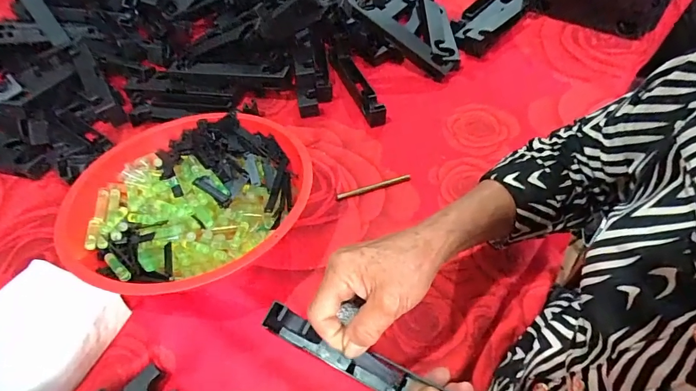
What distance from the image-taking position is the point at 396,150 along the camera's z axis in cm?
56.0

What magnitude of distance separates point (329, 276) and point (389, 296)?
1.73 inches

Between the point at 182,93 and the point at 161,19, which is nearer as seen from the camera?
the point at 182,93

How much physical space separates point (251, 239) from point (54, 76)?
498 mm

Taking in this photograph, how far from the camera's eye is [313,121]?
2.035ft

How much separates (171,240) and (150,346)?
0.344 ft

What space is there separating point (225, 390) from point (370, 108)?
40.5 cm

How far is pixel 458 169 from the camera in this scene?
531 millimetres

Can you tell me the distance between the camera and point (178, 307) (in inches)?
15.24

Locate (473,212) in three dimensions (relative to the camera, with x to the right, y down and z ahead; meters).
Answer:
(0.097, 0.013, 0.319)

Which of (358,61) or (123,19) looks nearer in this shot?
(358,61)

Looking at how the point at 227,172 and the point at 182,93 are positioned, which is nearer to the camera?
the point at 227,172

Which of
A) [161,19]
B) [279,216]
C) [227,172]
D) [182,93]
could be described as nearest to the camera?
[279,216]

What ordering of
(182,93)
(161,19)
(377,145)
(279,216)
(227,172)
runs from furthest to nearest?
(161,19) > (182,93) > (377,145) > (227,172) > (279,216)

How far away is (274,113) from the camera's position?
64.3cm

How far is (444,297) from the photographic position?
40.5cm

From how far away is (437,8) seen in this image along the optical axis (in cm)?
77.4

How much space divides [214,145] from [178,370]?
24.5 cm

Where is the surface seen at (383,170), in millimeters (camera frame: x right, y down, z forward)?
(47, -32, 533)

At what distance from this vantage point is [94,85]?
1.995 ft

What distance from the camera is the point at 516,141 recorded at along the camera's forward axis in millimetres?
562

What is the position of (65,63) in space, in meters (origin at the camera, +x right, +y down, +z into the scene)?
(-0.451, -0.211, 0.655)

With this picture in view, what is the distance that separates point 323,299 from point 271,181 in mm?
207
